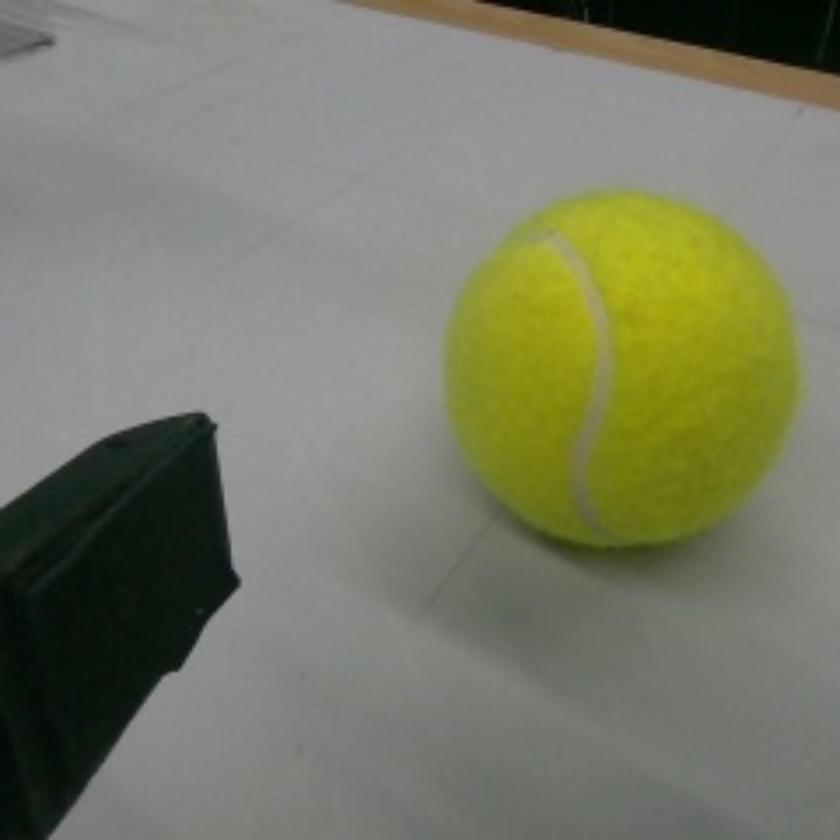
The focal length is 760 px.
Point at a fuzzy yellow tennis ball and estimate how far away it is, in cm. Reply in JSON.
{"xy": [621, 362], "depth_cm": 11.6}
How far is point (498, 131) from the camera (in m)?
0.295
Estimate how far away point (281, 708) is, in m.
0.133
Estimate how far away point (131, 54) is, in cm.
34.3
